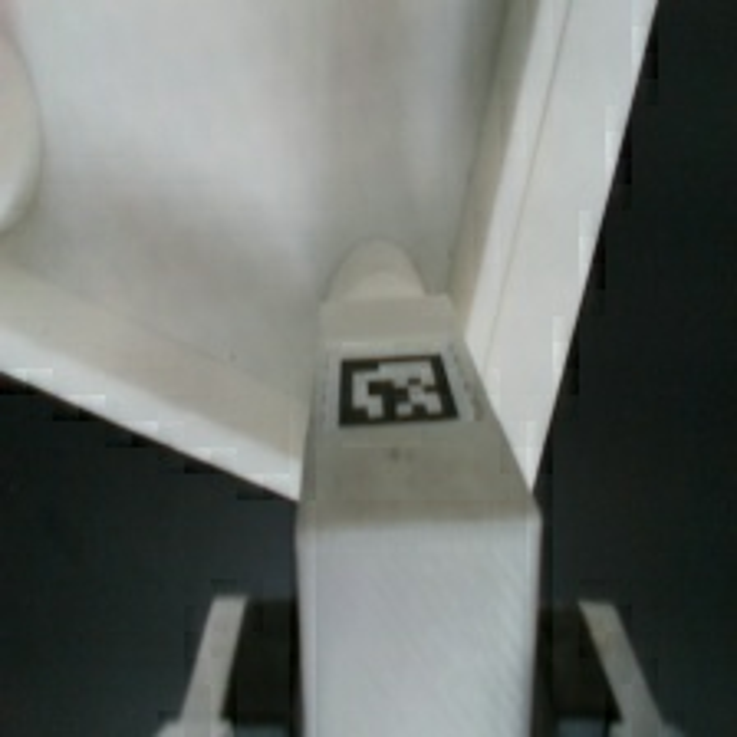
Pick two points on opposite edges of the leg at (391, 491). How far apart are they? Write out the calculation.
Actual size ≈ 3.2 cm
Opposite edges: (304, 491), (531, 491)
Apparent size = 531 − 304 = 227 px
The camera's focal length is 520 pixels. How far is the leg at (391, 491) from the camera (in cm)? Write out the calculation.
Distance from the camera = focal length × actual size ÷ apparent size = 520 × 3.2 ÷ 227 = 7.3 cm
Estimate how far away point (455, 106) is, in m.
0.15
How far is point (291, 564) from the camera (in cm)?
18.0
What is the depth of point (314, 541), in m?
0.07
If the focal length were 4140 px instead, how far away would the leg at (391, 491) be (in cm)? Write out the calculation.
Distance from the camera = focal length × actual size ÷ apparent size = 4140 × 3.2 ÷ 227 = 58.4 cm
